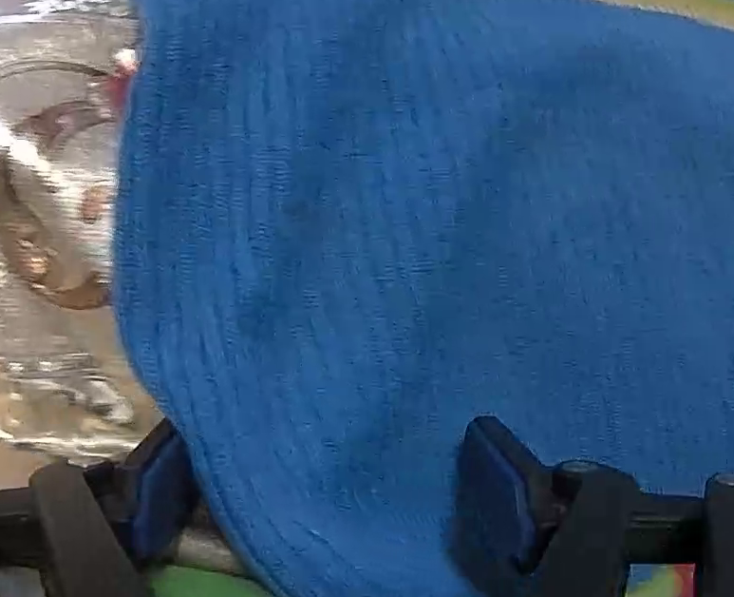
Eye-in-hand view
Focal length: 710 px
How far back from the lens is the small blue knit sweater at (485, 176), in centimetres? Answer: Looks like 18.5 cm.
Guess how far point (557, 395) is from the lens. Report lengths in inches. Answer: About 7.0 in.
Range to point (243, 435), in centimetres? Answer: That's 14.1 cm.
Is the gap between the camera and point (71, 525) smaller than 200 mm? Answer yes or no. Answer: yes
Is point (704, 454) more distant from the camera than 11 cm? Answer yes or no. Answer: yes
